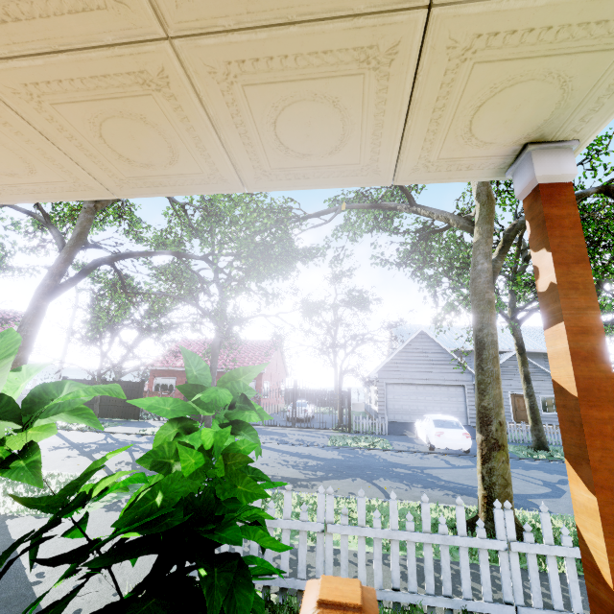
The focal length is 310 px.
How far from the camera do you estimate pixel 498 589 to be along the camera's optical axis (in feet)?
12.8

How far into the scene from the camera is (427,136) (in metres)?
1.65

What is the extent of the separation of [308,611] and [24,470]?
2462mm

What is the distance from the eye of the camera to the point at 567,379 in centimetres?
142

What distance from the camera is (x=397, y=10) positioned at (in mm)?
1116

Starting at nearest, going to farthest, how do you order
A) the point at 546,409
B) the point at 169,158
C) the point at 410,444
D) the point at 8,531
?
1. the point at 169,158
2. the point at 8,531
3. the point at 410,444
4. the point at 546,409

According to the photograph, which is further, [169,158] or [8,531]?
[8,531]

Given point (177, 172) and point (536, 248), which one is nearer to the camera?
point (536, 248)

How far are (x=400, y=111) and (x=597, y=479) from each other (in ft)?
6.04

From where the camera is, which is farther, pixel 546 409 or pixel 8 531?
pixel 546 409

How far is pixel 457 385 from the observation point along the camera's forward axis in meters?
19.9

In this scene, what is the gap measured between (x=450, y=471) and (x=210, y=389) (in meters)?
11.0

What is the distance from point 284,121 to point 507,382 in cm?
2826

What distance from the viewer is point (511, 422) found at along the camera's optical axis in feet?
76.3

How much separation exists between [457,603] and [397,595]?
2.02 feet

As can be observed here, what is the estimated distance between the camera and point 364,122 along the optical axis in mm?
1574

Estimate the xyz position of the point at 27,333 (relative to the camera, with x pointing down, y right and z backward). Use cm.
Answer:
(74, -780, -856)

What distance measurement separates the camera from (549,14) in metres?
1.10

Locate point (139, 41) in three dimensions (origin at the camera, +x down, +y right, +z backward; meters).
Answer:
(-1.08, -0.68, -1.25)

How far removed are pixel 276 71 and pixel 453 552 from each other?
6.49m

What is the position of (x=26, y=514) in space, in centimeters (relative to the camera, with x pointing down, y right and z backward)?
(376, -508, -556)

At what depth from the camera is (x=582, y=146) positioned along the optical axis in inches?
65.7

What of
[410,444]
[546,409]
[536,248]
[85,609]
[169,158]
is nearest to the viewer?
[536,248]
